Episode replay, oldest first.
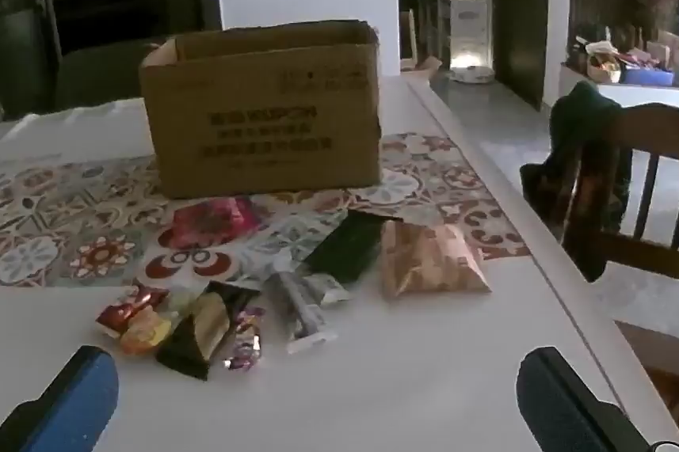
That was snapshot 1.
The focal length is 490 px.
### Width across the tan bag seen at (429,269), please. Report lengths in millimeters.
48 mm

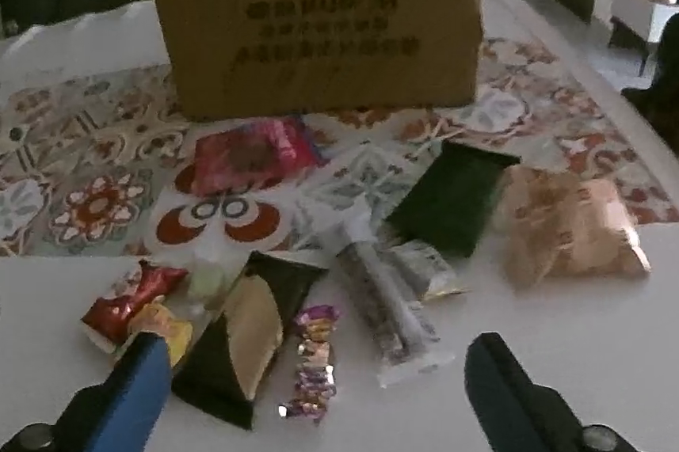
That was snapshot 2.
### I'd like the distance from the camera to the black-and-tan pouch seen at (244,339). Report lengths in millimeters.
205 mm

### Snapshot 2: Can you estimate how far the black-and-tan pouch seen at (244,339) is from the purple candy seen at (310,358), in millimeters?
33 mm

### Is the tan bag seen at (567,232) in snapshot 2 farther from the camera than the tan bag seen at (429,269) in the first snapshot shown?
no

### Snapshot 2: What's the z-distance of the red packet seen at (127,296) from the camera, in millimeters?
219 mm

